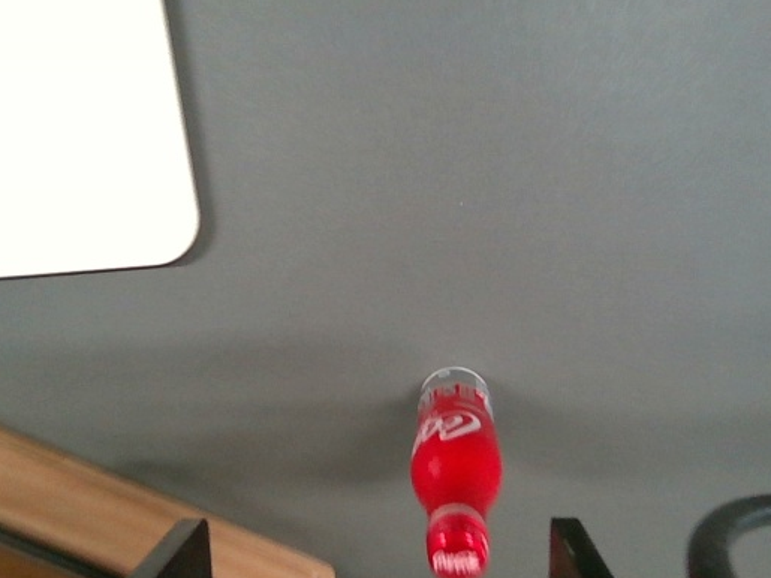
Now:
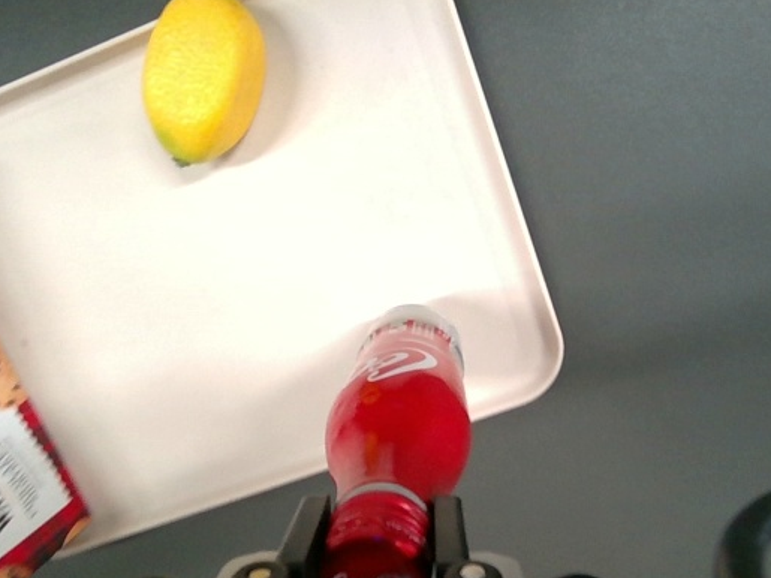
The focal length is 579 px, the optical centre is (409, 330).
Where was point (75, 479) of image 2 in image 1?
out of view
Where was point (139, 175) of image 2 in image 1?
out of view
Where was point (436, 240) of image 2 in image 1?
[101, 103]
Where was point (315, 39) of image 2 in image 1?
out of view
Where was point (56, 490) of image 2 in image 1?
out of view
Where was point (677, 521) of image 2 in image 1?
[274, 410]
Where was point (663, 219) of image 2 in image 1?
[296, 138]
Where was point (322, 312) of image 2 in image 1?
out of view
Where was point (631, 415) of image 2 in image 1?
[246, 304]
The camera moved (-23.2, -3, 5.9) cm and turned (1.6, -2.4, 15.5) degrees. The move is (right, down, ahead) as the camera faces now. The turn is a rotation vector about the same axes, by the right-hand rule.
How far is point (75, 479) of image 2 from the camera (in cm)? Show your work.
Same point in image 1: out of view, so can't triangulate
Depth by eye ≈ 36.1 cm
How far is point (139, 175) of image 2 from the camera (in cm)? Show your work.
Same point in image 1: out of view, so can't triangulate
Depth by eye ≈ 32.4 cm
